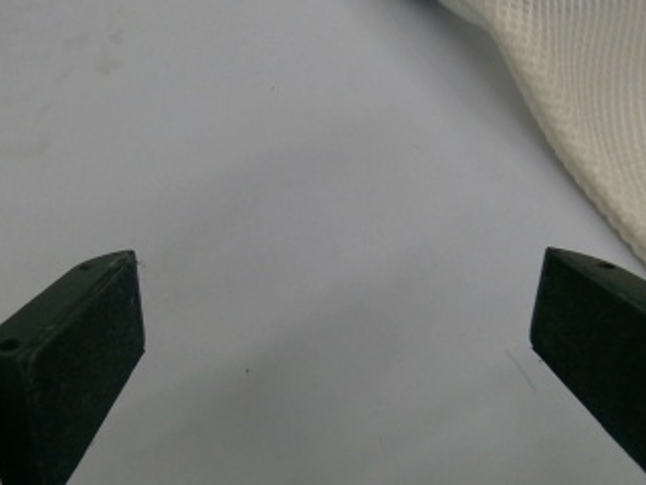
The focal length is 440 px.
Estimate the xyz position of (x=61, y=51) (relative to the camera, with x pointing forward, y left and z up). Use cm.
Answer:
(21.5, 13.5, 9.9)

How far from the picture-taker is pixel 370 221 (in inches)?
6.31

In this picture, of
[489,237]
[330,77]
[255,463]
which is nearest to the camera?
[255,463]

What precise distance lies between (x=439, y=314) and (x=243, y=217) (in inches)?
3.01

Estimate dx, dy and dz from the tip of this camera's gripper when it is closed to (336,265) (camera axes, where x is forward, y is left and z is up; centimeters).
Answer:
(3.8, -0.4, 0.0)

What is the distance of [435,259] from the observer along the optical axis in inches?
6.00

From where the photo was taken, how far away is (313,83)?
0.20 meters

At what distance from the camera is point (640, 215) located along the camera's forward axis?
15.5 cm

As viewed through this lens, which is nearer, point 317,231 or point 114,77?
point 317,231

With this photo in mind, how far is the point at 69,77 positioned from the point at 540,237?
0.718ft

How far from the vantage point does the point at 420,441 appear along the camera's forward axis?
0.12 m

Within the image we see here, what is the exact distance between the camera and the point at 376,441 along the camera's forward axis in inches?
4.89

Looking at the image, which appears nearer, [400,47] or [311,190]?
[311,190]

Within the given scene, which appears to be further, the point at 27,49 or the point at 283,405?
the point at 27,49

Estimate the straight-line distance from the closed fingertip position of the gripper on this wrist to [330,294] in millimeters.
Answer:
34

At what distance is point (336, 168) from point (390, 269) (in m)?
0.05

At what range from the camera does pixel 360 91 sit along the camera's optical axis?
0.19 m

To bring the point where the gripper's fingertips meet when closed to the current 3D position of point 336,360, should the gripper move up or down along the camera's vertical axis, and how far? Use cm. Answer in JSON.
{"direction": "down", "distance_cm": 2.9}

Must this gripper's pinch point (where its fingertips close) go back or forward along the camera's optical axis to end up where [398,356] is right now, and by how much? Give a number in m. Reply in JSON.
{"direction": "forward", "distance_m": 0.022}

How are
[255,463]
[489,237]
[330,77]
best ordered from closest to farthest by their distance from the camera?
[255,463] < [489,237] < [330,77]

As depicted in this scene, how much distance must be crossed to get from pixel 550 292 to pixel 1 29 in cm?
29.0

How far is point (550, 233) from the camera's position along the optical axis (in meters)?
0.16

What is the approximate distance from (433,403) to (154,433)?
8.2cm

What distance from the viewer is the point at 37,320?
0.06 meters

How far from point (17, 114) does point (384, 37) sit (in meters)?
0.18

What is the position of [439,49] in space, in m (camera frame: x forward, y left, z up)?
(0.205, -0.053, 0.089)

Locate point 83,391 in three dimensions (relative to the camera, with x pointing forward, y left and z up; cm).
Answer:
(6.8, 3.9, -2.4)
